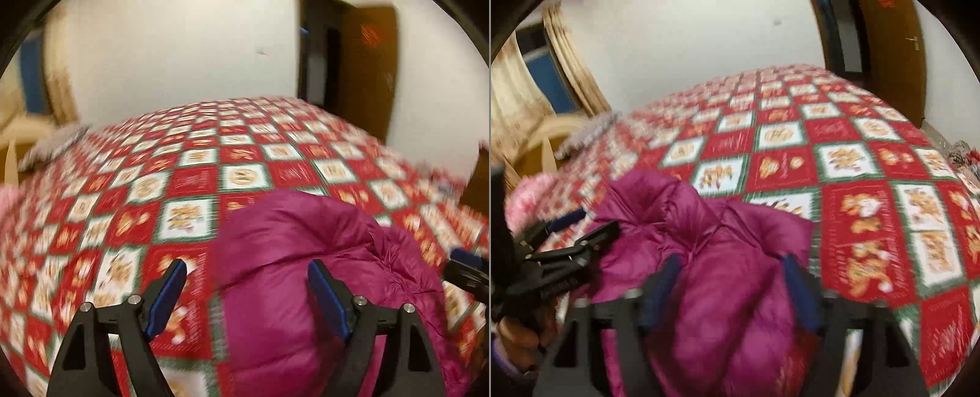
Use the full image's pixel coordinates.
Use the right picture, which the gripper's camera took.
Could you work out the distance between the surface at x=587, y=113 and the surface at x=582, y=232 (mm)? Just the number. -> 1817
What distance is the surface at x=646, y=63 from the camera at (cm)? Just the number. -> 141.5
